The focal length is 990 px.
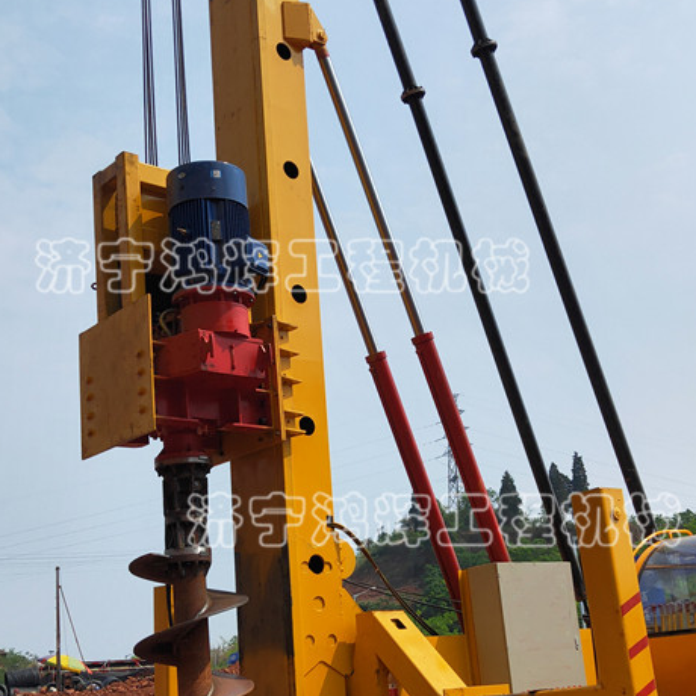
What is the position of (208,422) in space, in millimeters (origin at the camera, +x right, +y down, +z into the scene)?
(-724, 389, 5113)

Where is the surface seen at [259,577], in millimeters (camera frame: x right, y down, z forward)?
(-473, 1223, 5211)

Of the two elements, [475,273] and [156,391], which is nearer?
[156,391]

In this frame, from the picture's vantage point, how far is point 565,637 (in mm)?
5619

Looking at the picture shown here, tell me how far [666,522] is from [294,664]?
5.61 m

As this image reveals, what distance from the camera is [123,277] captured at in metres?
5.30

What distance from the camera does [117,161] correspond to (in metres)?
5.56

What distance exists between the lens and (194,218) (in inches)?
208

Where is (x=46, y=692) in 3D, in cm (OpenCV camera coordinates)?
(-877, 1000, 2828)

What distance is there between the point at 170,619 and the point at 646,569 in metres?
4.23

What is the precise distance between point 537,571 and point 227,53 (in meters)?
3.62

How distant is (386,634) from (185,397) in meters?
1.62

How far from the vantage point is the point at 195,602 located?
486 cm

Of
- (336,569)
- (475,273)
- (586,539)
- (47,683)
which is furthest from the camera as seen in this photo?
(47,683)

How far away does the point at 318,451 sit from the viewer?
5470 millimetres

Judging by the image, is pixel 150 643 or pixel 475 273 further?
pixel 475 273

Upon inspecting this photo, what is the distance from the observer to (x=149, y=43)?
751 centimetres

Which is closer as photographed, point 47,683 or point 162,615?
point 162,615

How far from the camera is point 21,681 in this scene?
31.7m

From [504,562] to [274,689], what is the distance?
150cm

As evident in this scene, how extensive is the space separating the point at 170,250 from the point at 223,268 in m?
0.34

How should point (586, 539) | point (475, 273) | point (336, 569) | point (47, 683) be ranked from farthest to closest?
point (47, 683) → point (475, 273) → point (336, 569) → point (586, 539)

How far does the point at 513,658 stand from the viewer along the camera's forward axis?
210 inches
